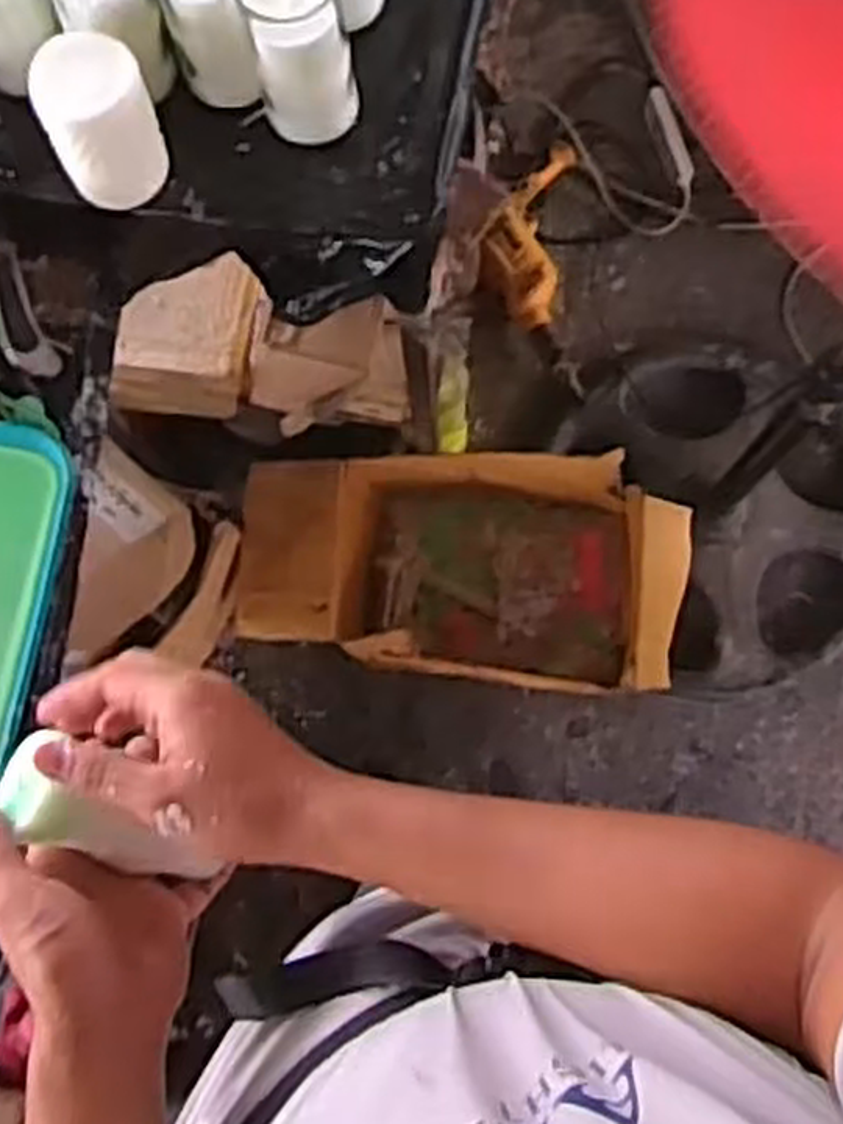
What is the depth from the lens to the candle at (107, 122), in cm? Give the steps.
Edge pixels: (64, 32), (131, 210)
Physical size across the view ≈ 12.8 cm
Size in the image = √((131 − 64)² + (210 − 32)²) = 190 px
Focal length ≈ 1200 px
Depth = focal length × physical size ÷ size in the image = 1200 × 12.8 ÷ 190 = 80.8 cm
